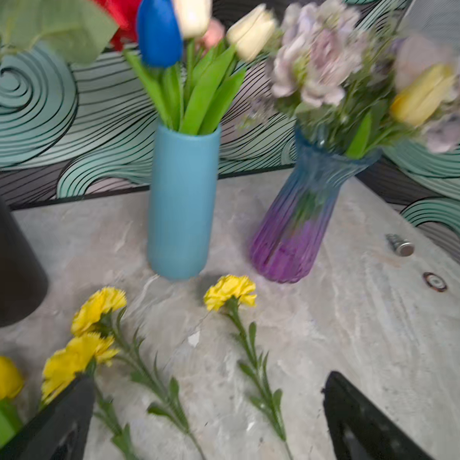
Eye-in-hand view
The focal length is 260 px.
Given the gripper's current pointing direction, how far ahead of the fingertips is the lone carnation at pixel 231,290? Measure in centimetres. about 22.4 centimetres
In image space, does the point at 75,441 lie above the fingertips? no
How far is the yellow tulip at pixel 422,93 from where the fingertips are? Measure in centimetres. about 27.0 centimetres
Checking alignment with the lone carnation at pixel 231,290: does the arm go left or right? right
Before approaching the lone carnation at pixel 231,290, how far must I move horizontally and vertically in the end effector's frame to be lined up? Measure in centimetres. right: 3.2 centimetres, then down: 13.7 centimetres
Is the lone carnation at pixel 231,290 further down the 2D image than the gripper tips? no
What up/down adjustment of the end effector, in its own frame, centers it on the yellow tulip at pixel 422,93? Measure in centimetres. up: 9.0 centimetres
